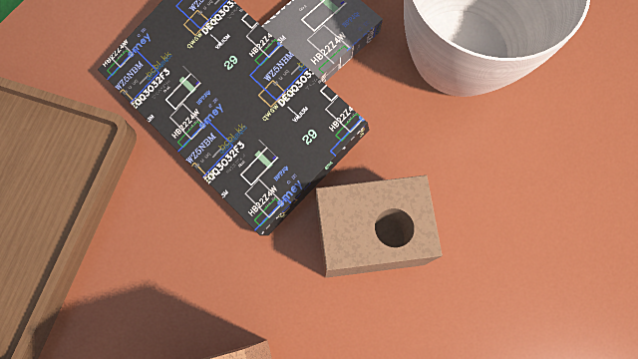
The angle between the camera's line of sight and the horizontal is 74°.
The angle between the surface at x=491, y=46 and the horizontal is 0°.
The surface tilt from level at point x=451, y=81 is 77°.
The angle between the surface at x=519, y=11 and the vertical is 17°.
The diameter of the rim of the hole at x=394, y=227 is 21 mm.
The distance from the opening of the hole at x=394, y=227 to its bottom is 32 mm.
